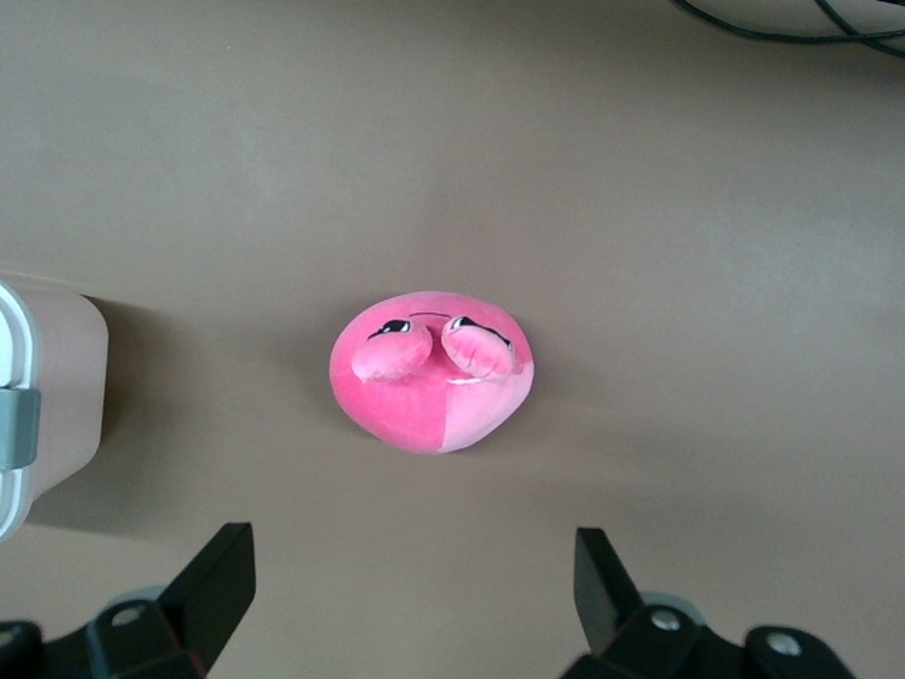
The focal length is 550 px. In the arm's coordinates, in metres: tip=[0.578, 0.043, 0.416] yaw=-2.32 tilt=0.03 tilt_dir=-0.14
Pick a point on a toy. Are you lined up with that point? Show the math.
Toy: at (431, 369)
Spot straight below the gripper: (444, 389)
Error right in the image ≈ -0.009 m
Error up in the image ≈ 0.016 m
Image right, in the arm's axes = (cos(yaw), sin(yaw)) = (cos(-2.32), sin(-2.32)) = (-0.681, -0.732)
Image up, in the arm's axes = (-sin(yaw), cos(yaw)) = (0.732, -0.681)
Move = error right · image right + error up · image up = -0.009 · (-0.681, -0.732) + 0.016 · (0.732, -0.681) = (0.018, -0.004) m
Goal = tip + move = (0.578, 0.043) + (0.018, -0.004) = (0.596, 0.039) m
Length of the move = √(0.018² + (-0.004)²) = 0.018 m
Lined up (within 0.02 m)? 0.018 < 0.02, so yes
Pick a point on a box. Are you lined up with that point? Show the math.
Box: at (36, 410)
Spot straight below the gripper: (444, 389)
Error right in the image ≈ -0.330 m
Error up in the image ≈ -0.016 m
Image right, in the arm's axes = (cos(yaw), sin(yaw)) = (cos(-2.32), sin(-2.32)) = (-0.681, -0.732)
Image up, in the arm's axes = (-sin(yaw), cos(yaw)) = (0.732, -0.681)
Move = error right · image right + error up · image up = -0.330 · (-0.681, -0.732) + (-0.016) · (0.732, -0.681) = (0.213, 0.252) m
Goal = tip + move = (0.578, 0.043) + (0.213, 0.252) = (0.791, 0.295) m
Length of the move = √(0.213² + 0.252²) = 0.330 m
Lined up (within 0.02 m)? 0.330 ≥ 0.02, so no
